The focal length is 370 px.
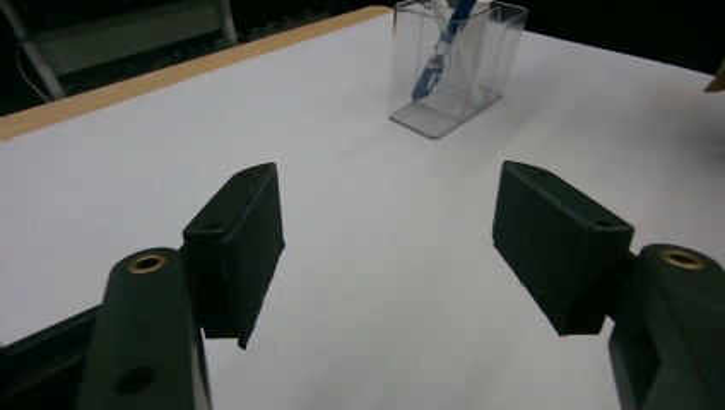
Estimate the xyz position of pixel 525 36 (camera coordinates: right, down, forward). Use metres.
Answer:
(0.235, -0.243, 0.531)

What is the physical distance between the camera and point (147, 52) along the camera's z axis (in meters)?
1.59

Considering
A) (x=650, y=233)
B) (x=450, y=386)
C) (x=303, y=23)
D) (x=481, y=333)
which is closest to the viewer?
(x=450, y=386)

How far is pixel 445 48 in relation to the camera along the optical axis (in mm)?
283

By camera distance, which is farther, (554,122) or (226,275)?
(554,122)

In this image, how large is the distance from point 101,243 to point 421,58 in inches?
10.63

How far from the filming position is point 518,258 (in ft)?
0.33

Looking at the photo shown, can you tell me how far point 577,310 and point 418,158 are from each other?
0.802ft

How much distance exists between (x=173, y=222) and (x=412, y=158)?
0.19 m

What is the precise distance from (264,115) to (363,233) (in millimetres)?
185

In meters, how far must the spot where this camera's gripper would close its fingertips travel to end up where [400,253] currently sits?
0.13

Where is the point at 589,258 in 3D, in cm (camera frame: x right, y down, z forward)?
(4.6, 1.1, 7.5)

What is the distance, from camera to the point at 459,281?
0.23 m

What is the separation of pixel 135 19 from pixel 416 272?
1783 millimetres

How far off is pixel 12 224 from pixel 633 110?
1.794 ft

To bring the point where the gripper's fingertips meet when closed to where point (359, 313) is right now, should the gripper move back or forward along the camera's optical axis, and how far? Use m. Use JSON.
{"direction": "forward", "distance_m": 0.097}

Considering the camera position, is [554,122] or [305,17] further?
[305,17]

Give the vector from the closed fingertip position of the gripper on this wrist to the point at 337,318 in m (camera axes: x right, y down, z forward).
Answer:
(-0.024, 0.061, 0.095)

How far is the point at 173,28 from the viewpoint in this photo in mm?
1622

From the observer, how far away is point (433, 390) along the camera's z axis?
179 millimetres

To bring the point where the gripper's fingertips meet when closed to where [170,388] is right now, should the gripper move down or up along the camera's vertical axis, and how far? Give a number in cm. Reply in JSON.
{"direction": "down", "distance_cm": 2.1}

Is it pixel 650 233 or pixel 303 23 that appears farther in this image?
pixel 303 23

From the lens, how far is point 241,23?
2.30m

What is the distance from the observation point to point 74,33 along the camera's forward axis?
1378 mm

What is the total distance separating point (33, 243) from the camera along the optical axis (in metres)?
0.24

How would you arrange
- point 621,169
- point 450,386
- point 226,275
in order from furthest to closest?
point 621,169, point 450,386, point 226,275

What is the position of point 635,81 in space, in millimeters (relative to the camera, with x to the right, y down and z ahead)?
(318, -145, 429)
